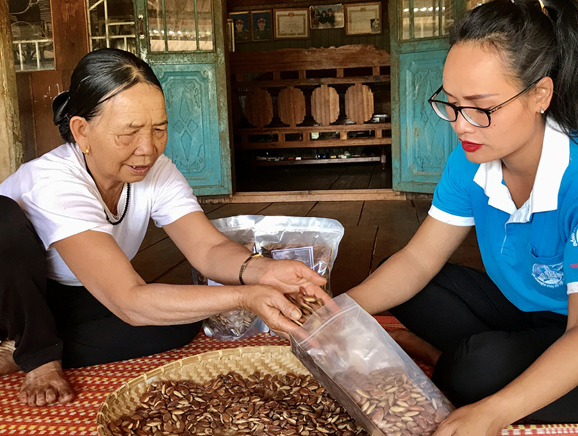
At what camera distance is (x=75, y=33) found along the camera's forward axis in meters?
6.53

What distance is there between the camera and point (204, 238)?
65.8 inches

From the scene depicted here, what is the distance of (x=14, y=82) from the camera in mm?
3820

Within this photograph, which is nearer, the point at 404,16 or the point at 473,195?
the point at 473,195

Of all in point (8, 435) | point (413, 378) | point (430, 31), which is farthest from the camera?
point (430, 31)

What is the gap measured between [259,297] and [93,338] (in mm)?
677

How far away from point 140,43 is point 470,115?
13.2ft

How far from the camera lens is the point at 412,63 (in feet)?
14.4

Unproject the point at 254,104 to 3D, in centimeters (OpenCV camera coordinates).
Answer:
(-34, -110, 590)

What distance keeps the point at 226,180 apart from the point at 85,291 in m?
3.14

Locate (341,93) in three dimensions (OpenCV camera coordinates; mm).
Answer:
(611, -1437, 7001)

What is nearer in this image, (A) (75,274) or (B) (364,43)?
(A) (75,274)

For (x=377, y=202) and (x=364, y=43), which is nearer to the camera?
(x=377, y=202)

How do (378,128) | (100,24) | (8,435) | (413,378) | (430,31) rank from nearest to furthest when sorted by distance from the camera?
(413,378) < (8,435) < (430,31) < (378,128) < (100,24)

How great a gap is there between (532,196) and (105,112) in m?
0.94

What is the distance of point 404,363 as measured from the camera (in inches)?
43.2

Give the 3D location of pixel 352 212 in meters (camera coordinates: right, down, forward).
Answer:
(0.43, -0.04, 4.12)

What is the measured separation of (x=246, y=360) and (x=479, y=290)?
599 millimetres

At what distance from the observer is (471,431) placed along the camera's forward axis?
0.89 metres

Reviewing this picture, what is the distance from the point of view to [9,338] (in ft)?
5.27

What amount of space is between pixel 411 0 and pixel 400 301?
343cm

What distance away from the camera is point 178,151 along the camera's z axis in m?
4.81

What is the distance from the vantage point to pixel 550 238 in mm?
1159
